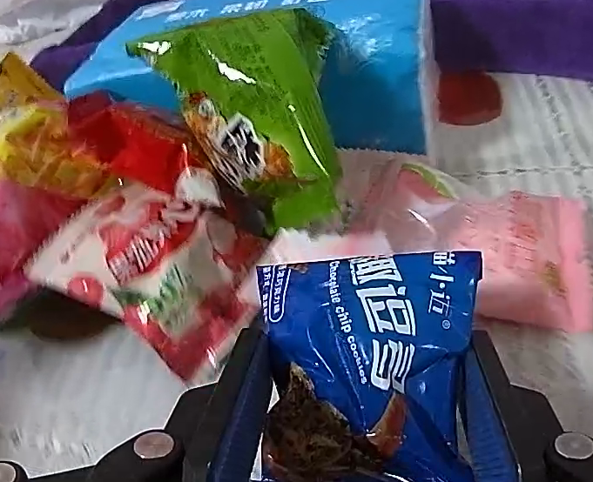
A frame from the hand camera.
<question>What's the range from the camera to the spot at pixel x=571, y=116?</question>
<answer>0.211 m</answer>
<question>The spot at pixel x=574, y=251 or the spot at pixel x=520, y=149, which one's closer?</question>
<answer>The spot at pixel x=574, y=251</answer>
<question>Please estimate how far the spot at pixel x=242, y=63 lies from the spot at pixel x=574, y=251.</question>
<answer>0.114 m</answer>
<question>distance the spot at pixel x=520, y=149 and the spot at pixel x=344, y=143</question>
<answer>0.073 m</answer>
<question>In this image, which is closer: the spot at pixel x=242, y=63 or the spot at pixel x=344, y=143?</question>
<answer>The spot at pixel x=242, y=63</answer>
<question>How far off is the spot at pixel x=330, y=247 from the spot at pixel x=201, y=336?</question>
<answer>0.047 m</answer>
